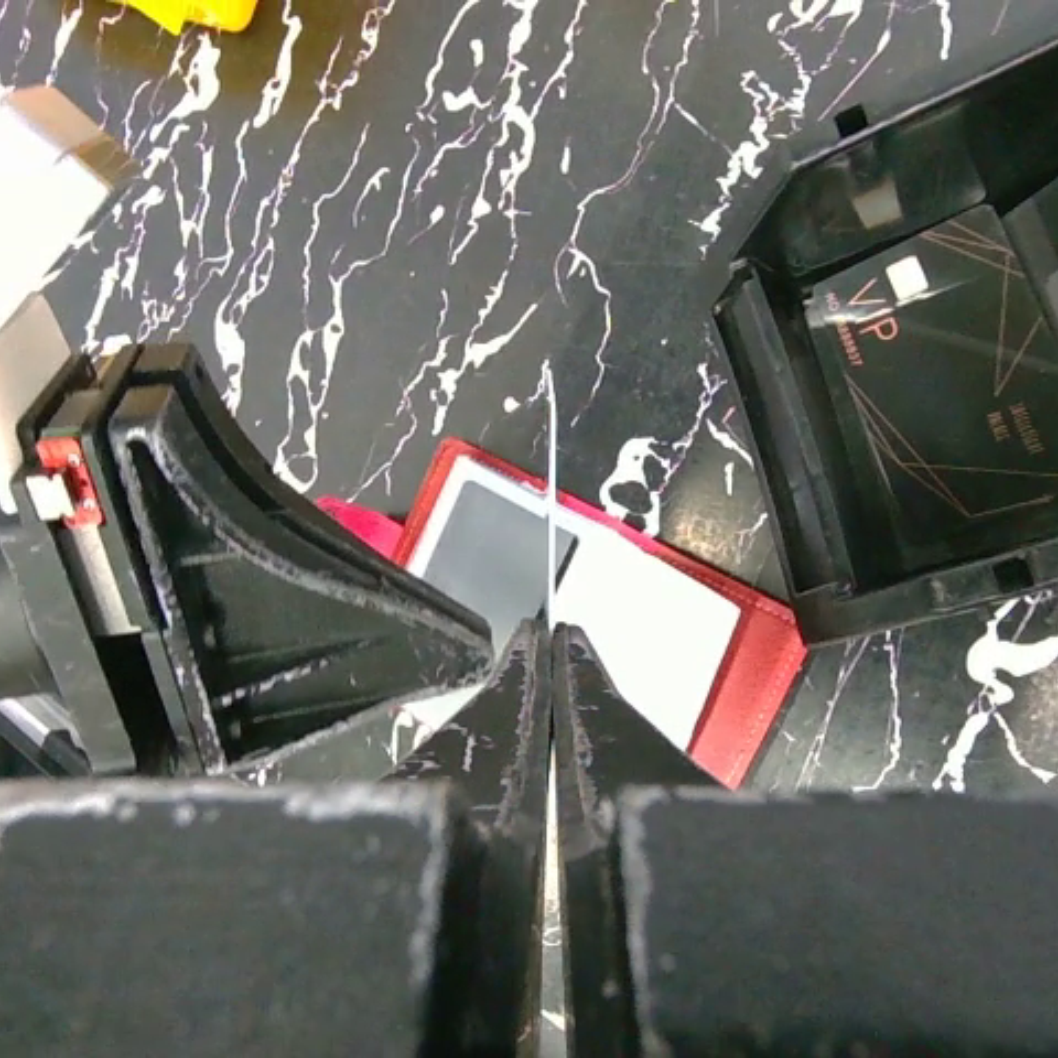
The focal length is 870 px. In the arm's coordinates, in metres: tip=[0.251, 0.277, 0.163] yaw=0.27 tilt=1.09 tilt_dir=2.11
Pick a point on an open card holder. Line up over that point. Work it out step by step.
Open card holder: pixel (757, 682)
Spot straight below the gripper: (772, 657)
Error right in the picture ≈ -0.004 m
Error up in the picture ≈ -0.008 m
Picture right, in the arm's axes = (cos(yaw), sin(yaw)) = (cos(0.27), sin(0.27)) = (0.964, 0.267)
Picture up, in the arm's axes = (-sin(yaw), cos(yaw)) = (-0.267, 0.964)
Move = error right × picture right + error up × picture up = -0.004 × (0.964, 0.267) + (-0.008) × (-0.267, 0.964) = (-0.002, -0.009) m
New position = tip + move = (0.251, 0.277) + (-0.002, -0.009) = (0.249, 0.268) m
Distance to move = √((-0.002)² + (-0.009)²) = 0.009 m
Lined up before moving (within 0.02 m)? 0.009 < 0.02, so yes
